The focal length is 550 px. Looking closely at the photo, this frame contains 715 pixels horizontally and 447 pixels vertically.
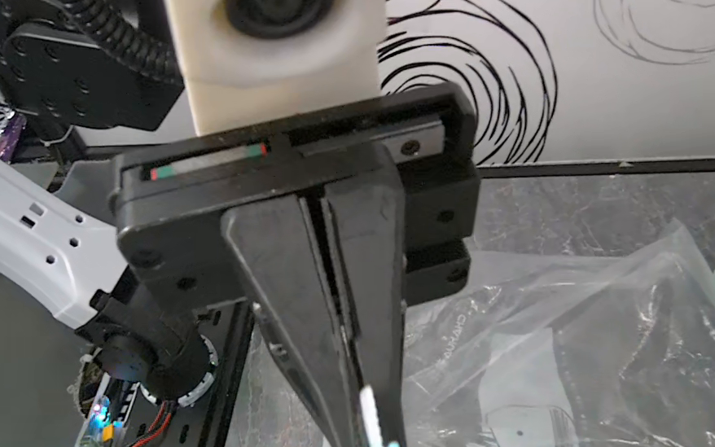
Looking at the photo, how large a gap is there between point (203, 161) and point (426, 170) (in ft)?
0.212

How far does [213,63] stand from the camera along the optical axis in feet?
0.317

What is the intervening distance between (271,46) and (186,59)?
0.014 m

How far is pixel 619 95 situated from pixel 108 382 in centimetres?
60.7

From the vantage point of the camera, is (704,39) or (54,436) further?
(704,39)

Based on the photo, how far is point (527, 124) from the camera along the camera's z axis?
65.3cm

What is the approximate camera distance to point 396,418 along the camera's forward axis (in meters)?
0.118

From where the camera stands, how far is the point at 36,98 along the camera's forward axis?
23.2 cm

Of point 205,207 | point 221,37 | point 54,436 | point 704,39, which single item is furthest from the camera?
point 704,39

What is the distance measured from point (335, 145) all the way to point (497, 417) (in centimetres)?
37.2

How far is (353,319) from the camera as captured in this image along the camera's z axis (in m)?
0.125

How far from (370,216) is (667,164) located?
596 mm

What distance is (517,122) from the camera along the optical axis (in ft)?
2.141

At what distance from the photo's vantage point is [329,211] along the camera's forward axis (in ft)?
0.439

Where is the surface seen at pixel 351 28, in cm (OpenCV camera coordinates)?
(-0.1, -3.2, 9.7)

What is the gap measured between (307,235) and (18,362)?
0.551 metres

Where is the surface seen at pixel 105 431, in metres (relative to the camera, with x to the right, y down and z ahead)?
(-0.217, 0.169, 0.479)

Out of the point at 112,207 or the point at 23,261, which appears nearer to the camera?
the point at 112,207

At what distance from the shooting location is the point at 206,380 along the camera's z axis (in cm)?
49.7

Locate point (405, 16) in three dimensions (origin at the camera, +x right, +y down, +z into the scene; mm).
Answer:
(52, -202, 584)

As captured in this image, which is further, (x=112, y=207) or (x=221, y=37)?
(x=112, y=207)

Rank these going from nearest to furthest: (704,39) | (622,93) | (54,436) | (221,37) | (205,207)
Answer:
(221,37) < (205,207) < (54,436) < (704,39) < (622,93)

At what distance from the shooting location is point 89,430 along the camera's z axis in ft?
1.569
